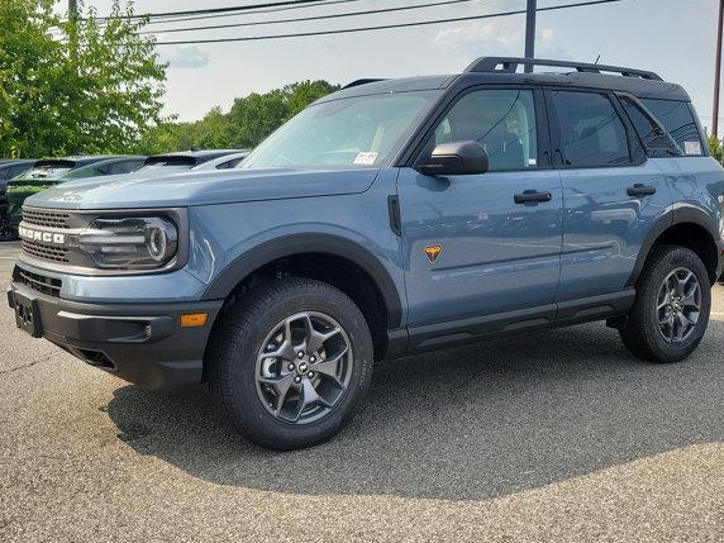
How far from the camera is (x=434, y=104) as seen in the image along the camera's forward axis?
14.1 feet

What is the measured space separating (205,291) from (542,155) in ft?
7.51

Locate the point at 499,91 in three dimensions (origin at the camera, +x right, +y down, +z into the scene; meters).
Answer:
(0.80, -1.05, 4.62)

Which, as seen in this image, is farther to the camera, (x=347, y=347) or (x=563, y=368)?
(x=563, y=368)

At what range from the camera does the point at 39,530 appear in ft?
9.64

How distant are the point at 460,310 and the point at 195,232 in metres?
1.56

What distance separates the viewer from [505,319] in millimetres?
4489

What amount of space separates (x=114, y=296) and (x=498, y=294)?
2.08 m

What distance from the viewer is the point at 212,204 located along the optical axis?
3.50m

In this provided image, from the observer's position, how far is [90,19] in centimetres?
2603

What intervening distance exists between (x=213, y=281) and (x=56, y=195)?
3.49 ft

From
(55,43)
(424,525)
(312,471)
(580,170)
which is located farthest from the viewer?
(55,43)

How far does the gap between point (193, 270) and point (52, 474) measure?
42.8 inches

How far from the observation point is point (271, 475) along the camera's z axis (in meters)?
3.50

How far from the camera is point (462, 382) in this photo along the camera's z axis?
500 cm

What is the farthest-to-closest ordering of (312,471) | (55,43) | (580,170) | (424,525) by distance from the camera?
1. (55,43)
2. (580,170)
3. (312,471)
4. (424,525)

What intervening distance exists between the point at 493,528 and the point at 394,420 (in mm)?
1318

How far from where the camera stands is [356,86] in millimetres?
5100

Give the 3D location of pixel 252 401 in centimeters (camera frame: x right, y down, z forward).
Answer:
(-50, 59, 362)

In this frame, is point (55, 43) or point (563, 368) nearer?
point (563, 368)

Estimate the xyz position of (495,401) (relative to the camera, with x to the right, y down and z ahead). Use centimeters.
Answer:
(77, 75, 460)

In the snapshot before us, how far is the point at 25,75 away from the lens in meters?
23.2

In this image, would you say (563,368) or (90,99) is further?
(90,99)
